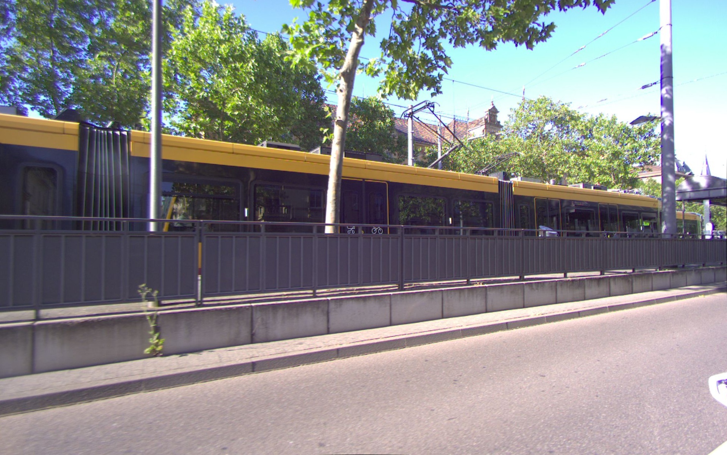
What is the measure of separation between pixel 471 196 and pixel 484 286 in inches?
229

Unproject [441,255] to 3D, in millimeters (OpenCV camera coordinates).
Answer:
(1240, 403, 6143)

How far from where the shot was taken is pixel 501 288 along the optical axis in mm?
6664

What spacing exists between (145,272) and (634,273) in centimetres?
1031

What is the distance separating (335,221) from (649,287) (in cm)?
844

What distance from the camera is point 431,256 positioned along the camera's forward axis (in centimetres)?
601

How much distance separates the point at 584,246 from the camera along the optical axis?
829 cm

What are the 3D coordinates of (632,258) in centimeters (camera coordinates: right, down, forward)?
(672, 68, 943)

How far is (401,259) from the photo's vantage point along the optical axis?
5.71m

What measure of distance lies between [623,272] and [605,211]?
8691 millimetres

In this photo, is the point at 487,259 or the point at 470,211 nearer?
the point at 487,259

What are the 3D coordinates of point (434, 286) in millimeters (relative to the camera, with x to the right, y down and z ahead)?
(1084, 858, 5880)

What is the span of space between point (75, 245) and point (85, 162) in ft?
13.5

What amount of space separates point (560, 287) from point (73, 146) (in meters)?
9.60

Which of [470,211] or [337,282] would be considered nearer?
[337,282]

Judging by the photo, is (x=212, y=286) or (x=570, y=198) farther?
(x=570, y=198)

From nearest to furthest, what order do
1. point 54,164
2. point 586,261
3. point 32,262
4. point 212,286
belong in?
point 32,262, point 212,286, point 54,164, point 586,261

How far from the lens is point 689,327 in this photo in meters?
5.95

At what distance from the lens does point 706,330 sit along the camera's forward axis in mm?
5842

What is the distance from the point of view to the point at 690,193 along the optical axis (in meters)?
13.9

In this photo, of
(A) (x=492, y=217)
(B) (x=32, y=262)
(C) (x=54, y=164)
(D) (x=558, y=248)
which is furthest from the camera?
(A) (x=492, y=217)

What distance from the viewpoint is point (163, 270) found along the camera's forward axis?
161 inches

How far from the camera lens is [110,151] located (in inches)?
274
